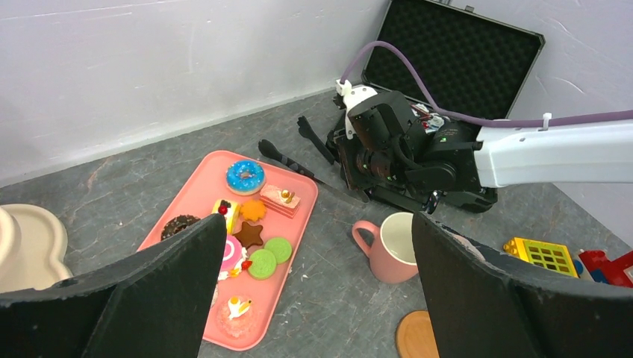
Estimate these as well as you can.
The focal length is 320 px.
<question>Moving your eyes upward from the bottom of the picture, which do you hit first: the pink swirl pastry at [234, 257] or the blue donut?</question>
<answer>The pink swirl pastry</answer>
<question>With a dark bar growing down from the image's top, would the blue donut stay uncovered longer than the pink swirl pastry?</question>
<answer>No</answer>
